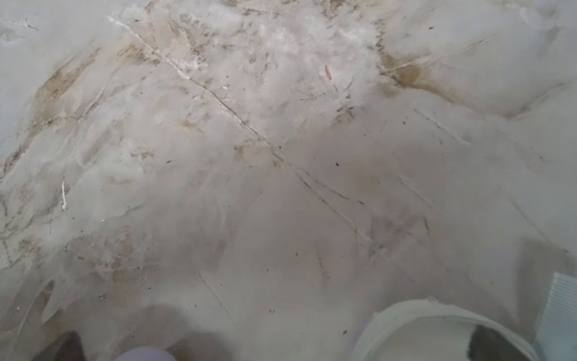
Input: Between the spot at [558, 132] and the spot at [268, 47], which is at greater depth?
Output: the spot at [268, 47]
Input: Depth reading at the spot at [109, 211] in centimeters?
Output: 23.5cm
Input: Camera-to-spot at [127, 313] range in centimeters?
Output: 22.0cm
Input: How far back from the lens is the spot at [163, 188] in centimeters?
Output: 22.9cm
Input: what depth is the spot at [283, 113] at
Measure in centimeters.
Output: 21.9cm
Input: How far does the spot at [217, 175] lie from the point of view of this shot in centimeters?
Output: 22.2cm
